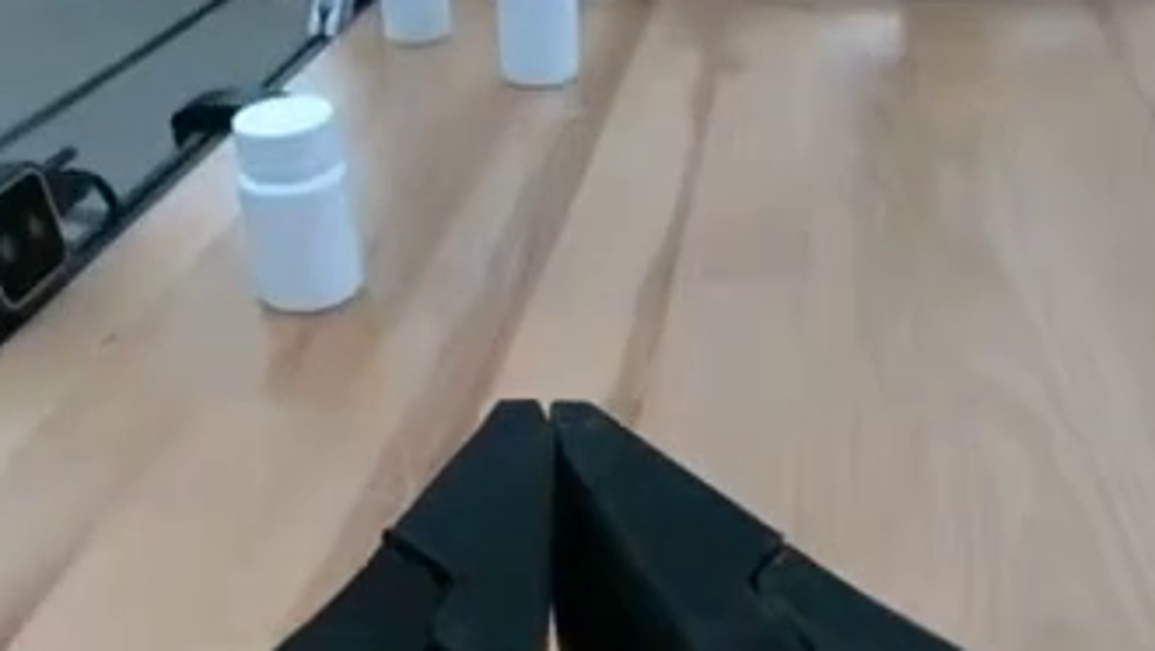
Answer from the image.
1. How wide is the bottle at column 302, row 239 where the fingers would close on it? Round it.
I'd estimate 0.04 meters.
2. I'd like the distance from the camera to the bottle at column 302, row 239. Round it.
Depth: 0.40 meters.
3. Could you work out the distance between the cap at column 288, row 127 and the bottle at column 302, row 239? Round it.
Straight line: 0.04 meters.
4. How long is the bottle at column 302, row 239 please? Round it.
Probably 0.08 meters.
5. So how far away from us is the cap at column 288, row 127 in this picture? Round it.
It's roughly 0.39 meters from the lens.
